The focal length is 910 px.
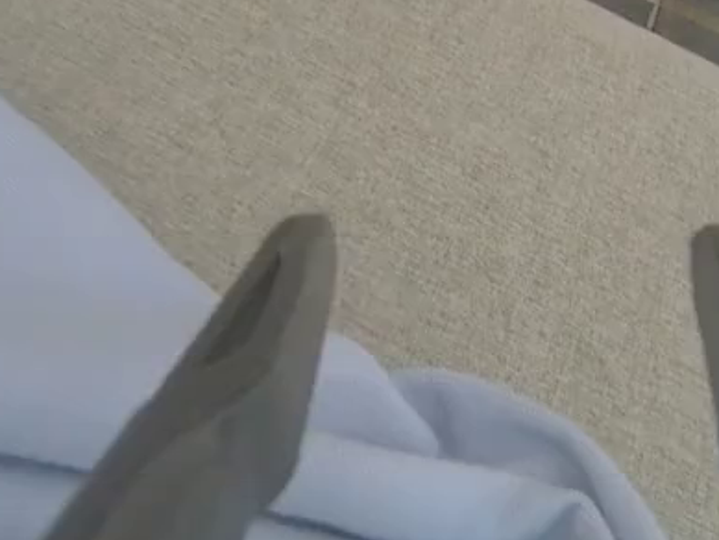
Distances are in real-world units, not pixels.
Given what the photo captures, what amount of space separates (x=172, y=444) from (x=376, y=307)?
145mm

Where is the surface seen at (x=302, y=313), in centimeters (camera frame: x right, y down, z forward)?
(-0.5, 0.4, 9.0)

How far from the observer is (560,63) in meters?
0.273

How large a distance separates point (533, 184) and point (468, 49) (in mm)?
50

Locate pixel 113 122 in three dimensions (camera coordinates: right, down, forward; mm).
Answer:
(-59, -36, 228)

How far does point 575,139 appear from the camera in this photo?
258mm

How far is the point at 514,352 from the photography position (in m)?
0.219

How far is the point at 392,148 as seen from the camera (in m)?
0.242

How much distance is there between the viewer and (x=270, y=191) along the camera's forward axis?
0.228 meters

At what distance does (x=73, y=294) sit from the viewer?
0.183 metres

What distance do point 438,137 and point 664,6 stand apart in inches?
25.10

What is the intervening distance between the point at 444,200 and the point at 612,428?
70mm

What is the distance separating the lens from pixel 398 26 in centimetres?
26.6

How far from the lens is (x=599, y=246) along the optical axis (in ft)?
0.786

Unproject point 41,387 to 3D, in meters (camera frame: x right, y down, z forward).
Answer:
(-0.047, 0.017, 0.147)

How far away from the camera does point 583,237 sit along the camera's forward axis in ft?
0.788
